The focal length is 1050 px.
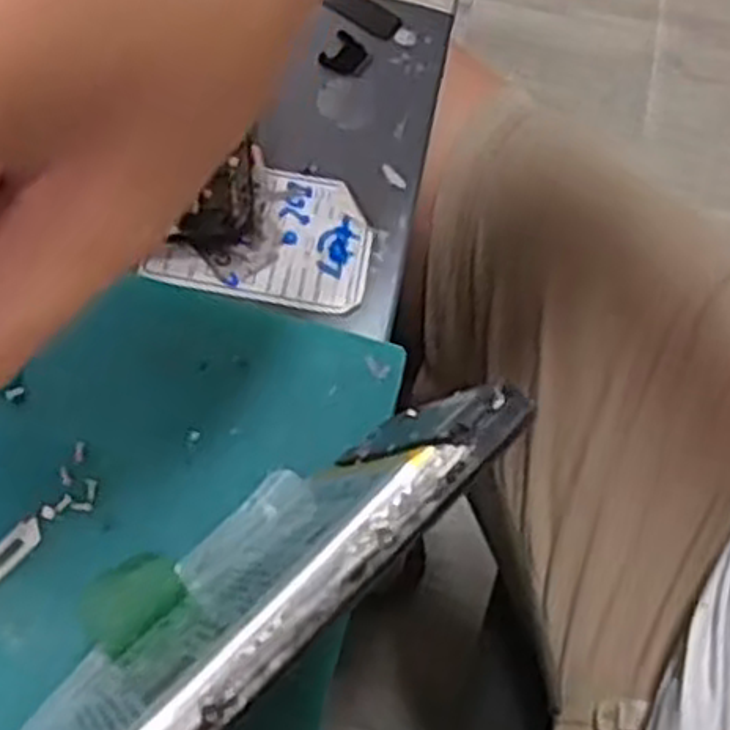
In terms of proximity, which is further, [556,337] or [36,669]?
[556,337]

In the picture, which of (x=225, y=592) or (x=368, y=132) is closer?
(x=225, y=592)

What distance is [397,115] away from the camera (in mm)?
298

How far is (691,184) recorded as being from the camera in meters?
1.175

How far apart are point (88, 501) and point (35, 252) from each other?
0.266 feet

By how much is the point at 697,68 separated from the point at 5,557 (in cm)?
121.6

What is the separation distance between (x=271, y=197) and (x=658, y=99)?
3.458 feet

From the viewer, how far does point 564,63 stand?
4.325ft

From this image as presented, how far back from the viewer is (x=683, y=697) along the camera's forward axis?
1.410ft

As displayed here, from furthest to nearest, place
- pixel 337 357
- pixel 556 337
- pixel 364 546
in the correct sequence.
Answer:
pixel 556 337, pixel 337 357, pixel 364 546

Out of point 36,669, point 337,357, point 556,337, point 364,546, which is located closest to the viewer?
point 364,546

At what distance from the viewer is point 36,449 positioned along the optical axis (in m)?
0.236

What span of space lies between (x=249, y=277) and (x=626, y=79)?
1.173 metres

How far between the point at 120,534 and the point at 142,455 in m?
0.018

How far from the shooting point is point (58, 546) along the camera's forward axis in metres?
0.229

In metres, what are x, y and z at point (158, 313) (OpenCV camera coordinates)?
(-0.051, -0.013, 0.252)

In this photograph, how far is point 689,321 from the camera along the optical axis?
1.741ft

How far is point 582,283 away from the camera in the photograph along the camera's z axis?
1.742 ft

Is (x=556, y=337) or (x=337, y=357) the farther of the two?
(x=556, y=337)

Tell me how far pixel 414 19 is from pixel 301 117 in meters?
0.052

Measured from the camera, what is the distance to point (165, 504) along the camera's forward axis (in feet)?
0.771

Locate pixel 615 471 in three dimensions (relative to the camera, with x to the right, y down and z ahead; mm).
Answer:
(114, 46, 513)

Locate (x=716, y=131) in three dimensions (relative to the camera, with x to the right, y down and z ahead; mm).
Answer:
(398, -271, 1223)
